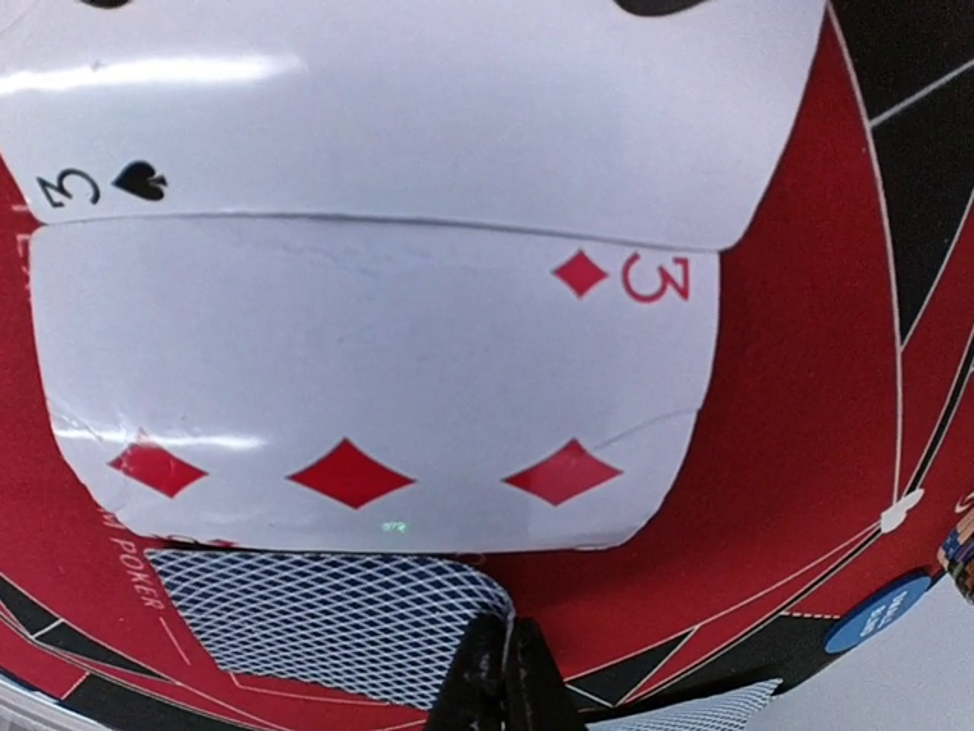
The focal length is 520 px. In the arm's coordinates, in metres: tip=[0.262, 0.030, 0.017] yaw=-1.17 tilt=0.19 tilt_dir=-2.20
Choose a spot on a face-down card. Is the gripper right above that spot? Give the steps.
Face-down card: pixel (305, 617)
Where the gripper would land: (498, 614)
Offset right in the image ≈ -0.039 m
Offset up in the image ≈ 0.005 m
Image right, in the arm's axes = (cos(yaw), sin(yaw)) = (cos(-1.17), sin(-1.17)) = (0.390, -0.921)
Image up, in the arm's axes = (-sin(yaw), cos(yaw)) = (0.921, 0.390)
Move = offset right × image right + offset up × image up = -0.039 × (0.390, -0.921) + 0.005 × (0.921, 0.390) = (-0.011, 0.038) m
New position = tip + move = (0.262, 0.030) + (-0.011, 0.038) = (0.251, 0.068) m
Distance to move = √((-0.011)² + 0.038²) = 0.040 m
Lined up (within 0.02 m)? 0.040 ≥ 0.02, so no
